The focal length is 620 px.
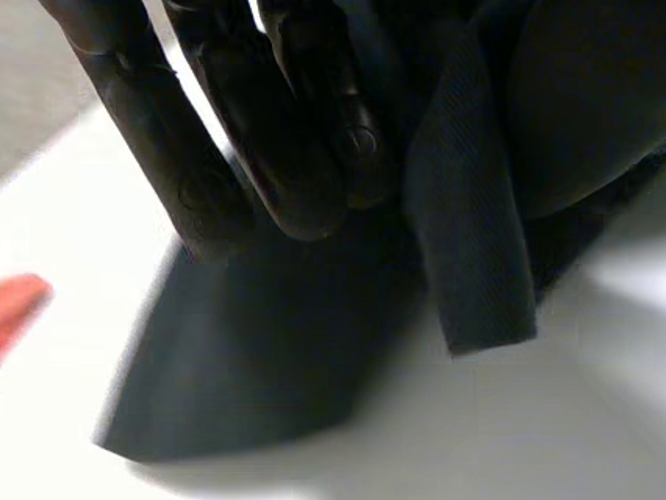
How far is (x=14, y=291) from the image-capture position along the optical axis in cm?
31.7

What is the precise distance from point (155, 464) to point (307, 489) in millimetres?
58

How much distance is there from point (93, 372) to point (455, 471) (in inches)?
6.38

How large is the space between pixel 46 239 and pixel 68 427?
20.5 cm

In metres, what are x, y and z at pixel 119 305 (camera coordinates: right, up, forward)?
(-0.092, -0.024, 0.273)

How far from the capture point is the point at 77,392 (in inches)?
9.43

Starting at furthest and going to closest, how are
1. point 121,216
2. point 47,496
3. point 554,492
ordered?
point 121,216 > point 47,496 > point 554,492

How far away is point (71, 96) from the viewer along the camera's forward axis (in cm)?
65.4

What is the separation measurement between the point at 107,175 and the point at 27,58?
281mm

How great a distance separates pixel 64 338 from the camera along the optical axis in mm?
277

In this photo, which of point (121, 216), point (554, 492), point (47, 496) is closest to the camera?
point (554, 492)

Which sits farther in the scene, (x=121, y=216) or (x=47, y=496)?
(x=121, y=216)

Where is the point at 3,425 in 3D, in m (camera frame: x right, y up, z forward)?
(-0.128, -0.069, 0.249)

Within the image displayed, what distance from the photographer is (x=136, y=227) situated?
328 millimetres

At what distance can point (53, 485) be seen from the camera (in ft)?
0.676

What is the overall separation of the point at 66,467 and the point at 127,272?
106mm

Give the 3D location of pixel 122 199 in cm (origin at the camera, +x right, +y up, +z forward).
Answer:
(-12.5, 3.1, 37.6)

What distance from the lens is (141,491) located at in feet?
0.598

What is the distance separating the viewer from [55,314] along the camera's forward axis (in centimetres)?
30.0

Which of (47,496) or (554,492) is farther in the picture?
(47,496)

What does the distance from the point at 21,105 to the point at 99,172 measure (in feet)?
0.841

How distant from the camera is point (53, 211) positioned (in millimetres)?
441
